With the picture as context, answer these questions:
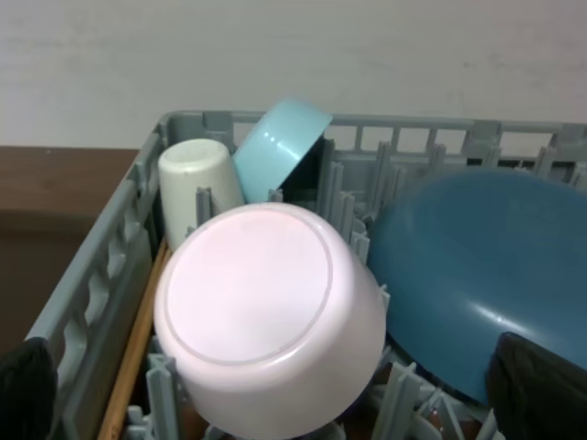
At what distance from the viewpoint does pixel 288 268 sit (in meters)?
0.19

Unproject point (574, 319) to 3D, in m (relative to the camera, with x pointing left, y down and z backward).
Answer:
(-0.143, 0.051, -0.234)

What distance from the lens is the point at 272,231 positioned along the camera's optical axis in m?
0.21

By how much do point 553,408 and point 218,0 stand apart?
548 millimetres

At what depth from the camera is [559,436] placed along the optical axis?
0.236 feet

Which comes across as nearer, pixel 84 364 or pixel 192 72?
pixel 84 364

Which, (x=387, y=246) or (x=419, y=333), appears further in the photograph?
(x=387, y=246)

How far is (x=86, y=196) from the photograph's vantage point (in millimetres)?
488

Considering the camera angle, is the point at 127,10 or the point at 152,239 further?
the point at 127,10

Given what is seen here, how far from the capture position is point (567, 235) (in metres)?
0.28

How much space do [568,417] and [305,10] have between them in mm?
541

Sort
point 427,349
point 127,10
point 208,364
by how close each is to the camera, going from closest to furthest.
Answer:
point 208,364, point 427,349, point 127,10

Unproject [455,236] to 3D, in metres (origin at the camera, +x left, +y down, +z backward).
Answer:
(-0.102, 0.011, -0.285)

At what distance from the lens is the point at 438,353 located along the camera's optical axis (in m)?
0.26

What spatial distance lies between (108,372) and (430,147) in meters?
0.39

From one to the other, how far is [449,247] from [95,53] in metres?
0.49

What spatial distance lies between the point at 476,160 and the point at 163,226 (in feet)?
1.14

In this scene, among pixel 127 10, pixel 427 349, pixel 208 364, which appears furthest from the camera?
pixel 127 10

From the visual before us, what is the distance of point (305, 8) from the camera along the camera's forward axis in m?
0.53

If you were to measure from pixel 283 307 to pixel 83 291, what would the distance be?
11.6 cm

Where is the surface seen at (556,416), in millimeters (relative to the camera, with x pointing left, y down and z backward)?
(-41, 31, -72)

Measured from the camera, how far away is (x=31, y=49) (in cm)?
53.0

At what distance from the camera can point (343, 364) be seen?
0.18 meters
